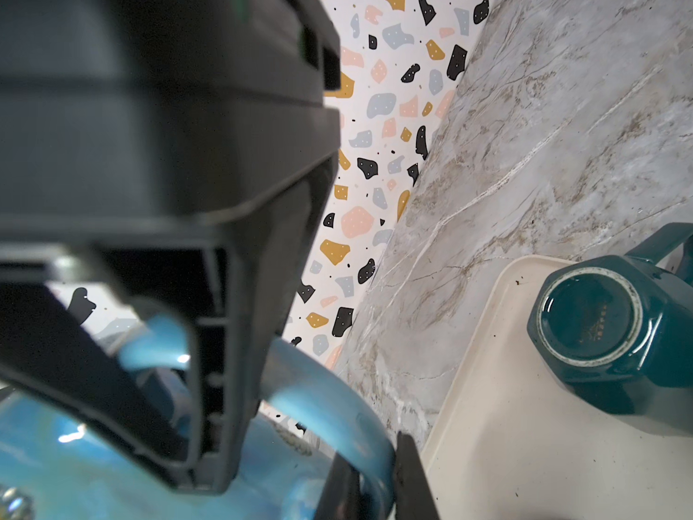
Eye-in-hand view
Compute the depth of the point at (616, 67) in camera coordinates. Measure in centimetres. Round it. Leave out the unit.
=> 30
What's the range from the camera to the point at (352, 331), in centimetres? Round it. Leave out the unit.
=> 56
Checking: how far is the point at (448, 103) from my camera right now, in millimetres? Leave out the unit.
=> 593
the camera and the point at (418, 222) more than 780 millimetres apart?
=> No
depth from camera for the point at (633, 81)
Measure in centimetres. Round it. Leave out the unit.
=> 28
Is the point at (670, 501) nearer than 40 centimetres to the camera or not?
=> Yes
